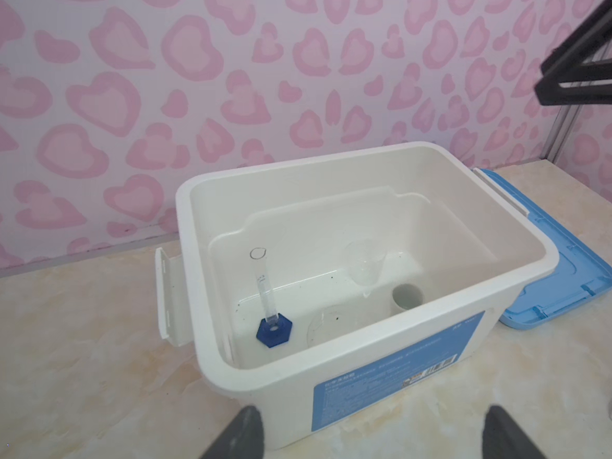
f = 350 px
Query: What's the range from the camera to point (560, 219)? Round it.
Result: 60 centimetres
Query: Verify: point (471, 368) has smaller depth from the camera than point (450, 41). True or false?
Result: true
Query: Point (42, 206) is further than point (126, 412) by how much? Round it.
Result: 14 centimetres
Query: Which sits in front relative to the camera, point (0, 7) or point (571, 252)?
Result: point (0, 7)
Query: For the log: distance between point (571, 252) and point (0, 7)? Round it.
Result: 80 centimetres
